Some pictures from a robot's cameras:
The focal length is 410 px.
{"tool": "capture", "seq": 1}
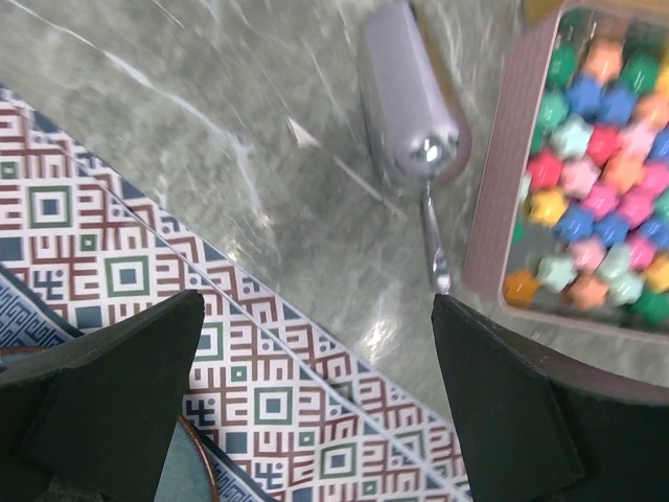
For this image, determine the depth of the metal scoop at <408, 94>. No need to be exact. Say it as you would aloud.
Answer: nine inches
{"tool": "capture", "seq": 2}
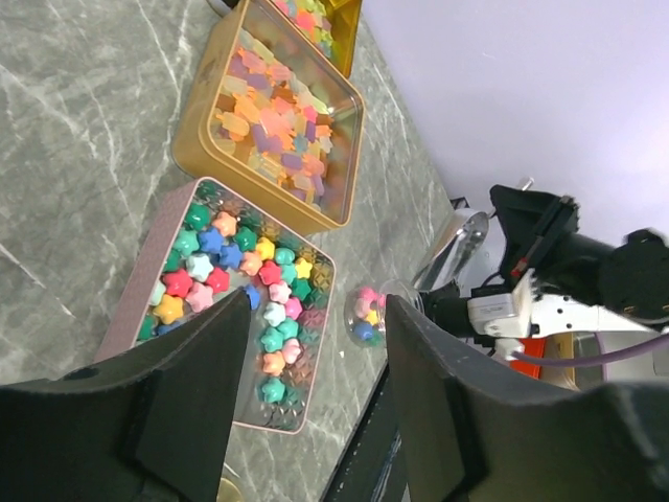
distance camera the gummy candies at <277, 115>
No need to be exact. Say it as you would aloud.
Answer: seventeen inches
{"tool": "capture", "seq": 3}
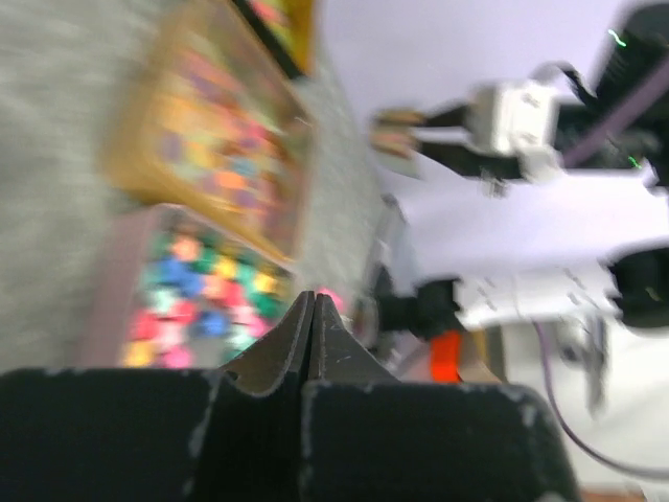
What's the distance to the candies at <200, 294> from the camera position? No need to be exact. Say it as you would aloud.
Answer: thirteen inches
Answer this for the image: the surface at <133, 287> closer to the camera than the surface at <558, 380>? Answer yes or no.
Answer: yes
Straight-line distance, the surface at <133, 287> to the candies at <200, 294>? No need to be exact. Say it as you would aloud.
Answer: three inches
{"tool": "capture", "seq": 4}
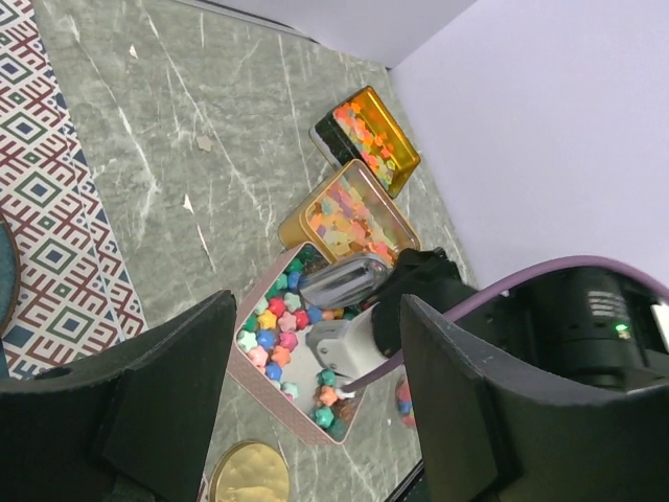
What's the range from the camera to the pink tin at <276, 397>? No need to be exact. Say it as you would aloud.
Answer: seventeen inches
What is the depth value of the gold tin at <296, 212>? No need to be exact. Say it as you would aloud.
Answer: twenty-one inches
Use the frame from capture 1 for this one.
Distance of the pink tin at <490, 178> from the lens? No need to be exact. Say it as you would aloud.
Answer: ten inches
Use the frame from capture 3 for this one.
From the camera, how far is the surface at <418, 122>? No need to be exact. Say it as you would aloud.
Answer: fourteen inches
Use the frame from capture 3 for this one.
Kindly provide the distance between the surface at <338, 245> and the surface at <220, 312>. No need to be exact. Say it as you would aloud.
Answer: eleven inches
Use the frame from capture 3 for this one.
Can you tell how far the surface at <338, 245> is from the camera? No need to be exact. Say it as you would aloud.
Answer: twenty-four inches
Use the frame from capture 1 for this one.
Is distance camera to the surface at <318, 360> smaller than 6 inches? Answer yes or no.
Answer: no
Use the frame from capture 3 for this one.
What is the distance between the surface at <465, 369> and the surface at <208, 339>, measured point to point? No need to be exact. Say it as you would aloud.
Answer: twenty-eight inches
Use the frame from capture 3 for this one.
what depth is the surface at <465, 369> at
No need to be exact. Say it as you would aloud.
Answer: thirty-six inches
